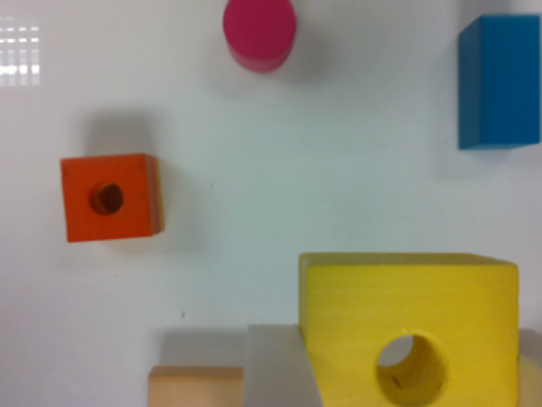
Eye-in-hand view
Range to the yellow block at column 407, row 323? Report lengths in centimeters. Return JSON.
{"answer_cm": 11.4}

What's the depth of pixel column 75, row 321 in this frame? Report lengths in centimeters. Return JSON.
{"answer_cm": 29.3}

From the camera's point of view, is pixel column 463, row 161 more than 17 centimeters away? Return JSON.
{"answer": true}

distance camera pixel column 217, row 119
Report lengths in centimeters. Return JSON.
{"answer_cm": 28.9}

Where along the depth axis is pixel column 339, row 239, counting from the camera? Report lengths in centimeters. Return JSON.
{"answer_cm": 29.1}

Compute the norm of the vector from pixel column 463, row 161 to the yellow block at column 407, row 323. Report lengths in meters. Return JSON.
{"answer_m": 0.197}

